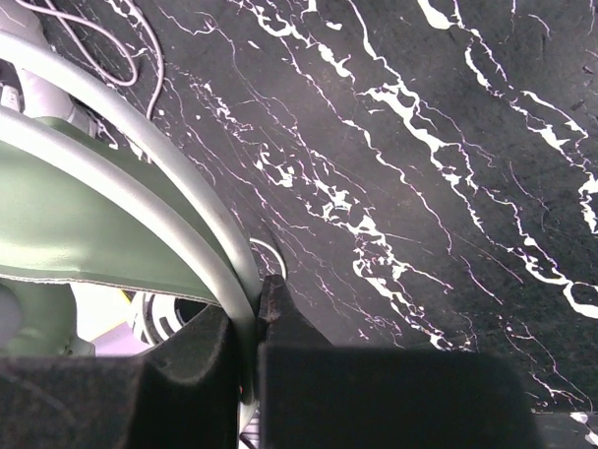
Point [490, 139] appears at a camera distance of 0.279 meters.
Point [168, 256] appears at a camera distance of 0.103 meters.
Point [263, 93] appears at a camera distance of 0.346 meters.
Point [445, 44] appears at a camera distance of 0.259 meters.
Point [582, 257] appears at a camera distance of 0.294 meters.
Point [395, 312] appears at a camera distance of 0.420 meters.
